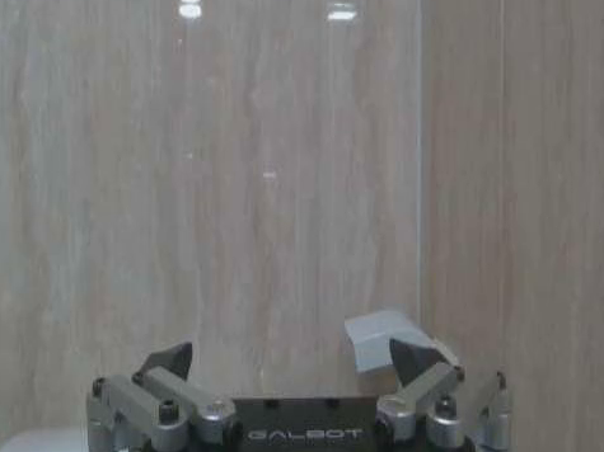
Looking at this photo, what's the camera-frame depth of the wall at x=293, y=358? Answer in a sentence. The camera sees the wall at x=293, y=358 at a depth of 716 mm.
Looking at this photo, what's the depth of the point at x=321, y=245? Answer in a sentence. The camera sees the point at x=321, y=245 at a depth of 718 mm.
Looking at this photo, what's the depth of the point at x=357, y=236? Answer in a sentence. The camera sees the point at x=357, y=236 at a depth of 724 mm.
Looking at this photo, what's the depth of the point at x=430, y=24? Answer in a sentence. The camera sees the point at x=430, y=24 at a depth of 701 mm.
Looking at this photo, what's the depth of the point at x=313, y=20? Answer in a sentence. The camera sees the point at x=313, y=20 at a depth of 717 mm.
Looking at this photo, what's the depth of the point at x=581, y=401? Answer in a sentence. The camera sees the point at x=581, y=401 at a depth of 385 mm.
